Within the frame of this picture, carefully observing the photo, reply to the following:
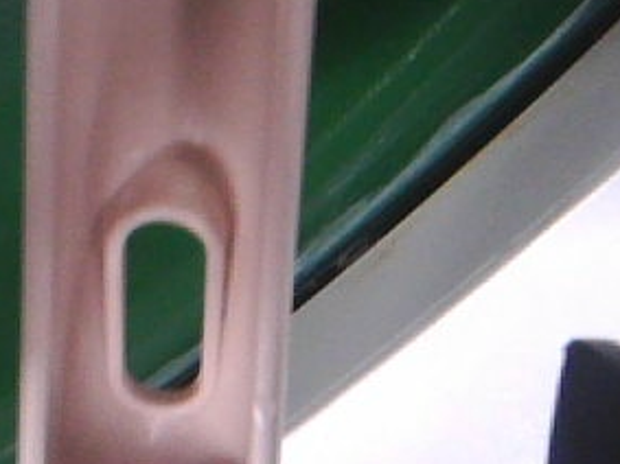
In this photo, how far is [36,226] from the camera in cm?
12.0

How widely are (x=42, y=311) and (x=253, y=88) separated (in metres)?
0.035

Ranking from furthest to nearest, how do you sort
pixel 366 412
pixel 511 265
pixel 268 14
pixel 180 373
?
pixel 180 373 > pixel 366 412 > pixel 511 265 > pixel 268 14

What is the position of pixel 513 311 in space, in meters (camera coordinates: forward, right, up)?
(0.186, 0.034, -0.013)

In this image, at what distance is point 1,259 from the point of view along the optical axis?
0.232 metres

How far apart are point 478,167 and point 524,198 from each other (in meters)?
0.018

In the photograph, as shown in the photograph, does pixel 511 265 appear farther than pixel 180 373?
No

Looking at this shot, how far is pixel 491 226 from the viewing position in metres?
0.188

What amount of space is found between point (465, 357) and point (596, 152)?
0.140 feet

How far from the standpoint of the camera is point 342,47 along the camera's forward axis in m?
0.201

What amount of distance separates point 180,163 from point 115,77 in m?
0.013

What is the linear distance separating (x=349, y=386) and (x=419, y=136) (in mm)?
50

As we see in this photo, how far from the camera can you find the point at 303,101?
12.1 cm

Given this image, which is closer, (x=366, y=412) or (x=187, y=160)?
(x=187, y=160)

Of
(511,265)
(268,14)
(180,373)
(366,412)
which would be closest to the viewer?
(268,14)

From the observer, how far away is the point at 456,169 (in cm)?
20.7

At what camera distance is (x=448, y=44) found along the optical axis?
20.0 centimetres

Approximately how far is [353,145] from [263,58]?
9.7 cm

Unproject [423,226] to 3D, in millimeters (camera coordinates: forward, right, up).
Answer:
(205, 21, 1)

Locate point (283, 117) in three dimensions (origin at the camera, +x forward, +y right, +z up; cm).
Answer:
(12.1, -0.3, 1.3)

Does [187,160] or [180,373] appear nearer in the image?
[187,160]

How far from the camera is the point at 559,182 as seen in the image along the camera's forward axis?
0.180 meters

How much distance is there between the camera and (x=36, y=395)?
4.92 inches
